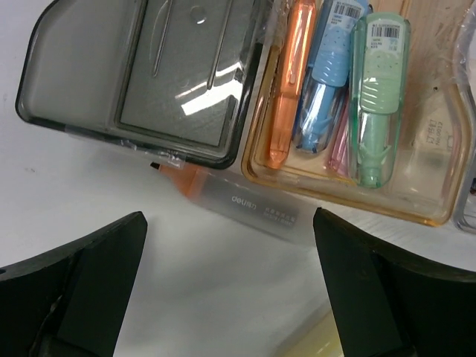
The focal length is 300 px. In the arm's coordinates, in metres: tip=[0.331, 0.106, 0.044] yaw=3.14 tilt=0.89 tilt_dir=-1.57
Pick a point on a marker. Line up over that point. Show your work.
Marker: pixel (381, 51)
Spot straight below the gripper: (230, 213)
Error right in the picture ≈ 0.076 m
Error up in the picture ≈ 0.081 m
Picture right, in the arm's axes = (cos(yaw), sin(yaw)) = (cos(3.14), sin(3.14)) = (-1.000, 0.002)
Picture up, in the arm's axes = (-sin(yaw), cos(yaw)) = (-0.002, -1.000)
Move = error right · picture right + error up · picture up = 0.076 · (-1.000, 0.002) + 0.081 · (-0.002, -1.000) = (-0.076, -0.081) m
Target = tip + move = (0.331, 0.106) + (-0.076, -0.081) = (0.255, 0.025) m
Distance to move = √((-0.076)² + (-0.081)²) = 0.111 m
Already lined up (within 0.02 m)? 0.111 ≥ 0.02, so no
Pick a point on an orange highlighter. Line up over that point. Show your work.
Orange highlighter: pixel (303, 16)
Spot straight below the gripper: (230, 213)
Error right in the picture ≈ 0.038 m
Error up in the picture ≈ 0.098 m
Picture right, in the arm's axes = (cos(yaw), sin(yaw)) = (cos(3.14), sin(3.14)) = (-1.000, 0.002)
Picture up, in the arm's axes = (-sin(yaw), cos(yaw)) = (-0.002, -1.000)
Move = error right · picture right + error up · picture up = 0.038 · (-1.000, 0.002) + 0.098 · (-0.002, -1.000) = (-0.038, -0.098) m
Target = tip + move = (0.331, 0.106) + (-0.038, -0.098) = (0.293, 0.008) m
Distance to move = √((-0.038)² + (-0.098)²) = 0.105 m
Already lined up (within 0.02 m)? 0.105 ≥ 0.02, so no
